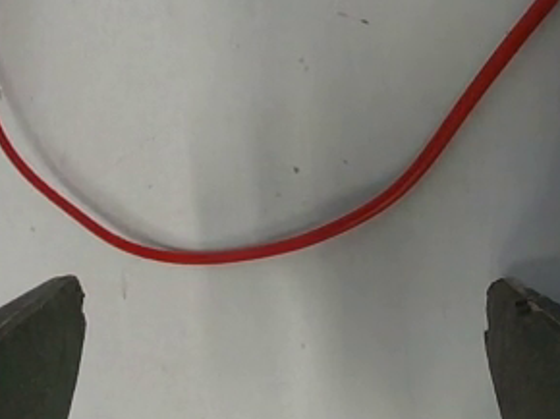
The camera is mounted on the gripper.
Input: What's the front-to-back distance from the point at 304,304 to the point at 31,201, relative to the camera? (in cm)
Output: 6.7cm
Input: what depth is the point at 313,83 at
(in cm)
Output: 17.1cm
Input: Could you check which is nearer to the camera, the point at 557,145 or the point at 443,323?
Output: the point at 557,145
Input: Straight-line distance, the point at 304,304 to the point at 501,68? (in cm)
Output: 7.5cm
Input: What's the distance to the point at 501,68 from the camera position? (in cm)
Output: 14.3cm
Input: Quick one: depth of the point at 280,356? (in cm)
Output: 19.4cm
